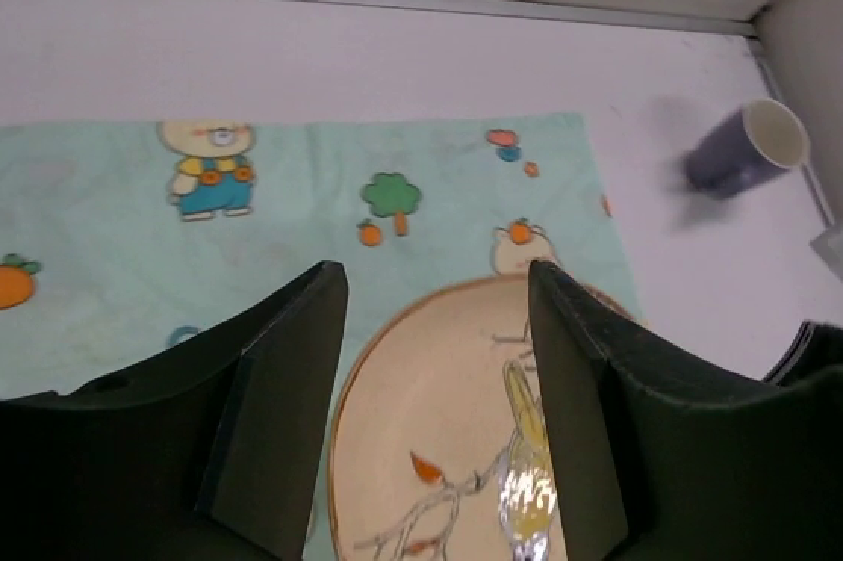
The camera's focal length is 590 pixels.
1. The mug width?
About 75 mm, judging by the image.
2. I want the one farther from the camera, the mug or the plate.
The mug is the farther one.
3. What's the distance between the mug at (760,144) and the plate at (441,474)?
My estimate is 491 mm.
